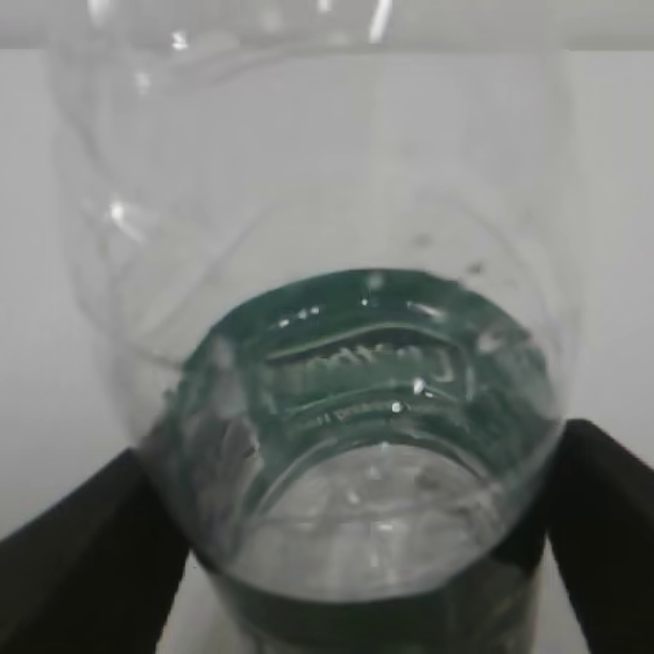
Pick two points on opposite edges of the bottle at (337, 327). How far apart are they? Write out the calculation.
Real span ≈ 16.6 cm
Edges: (97, 327), (577, 327)
Span in pixels = 577 − 97 = 480 px
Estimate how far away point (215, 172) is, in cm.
31.7
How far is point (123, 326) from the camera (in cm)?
23.8
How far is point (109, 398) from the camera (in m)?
0.211
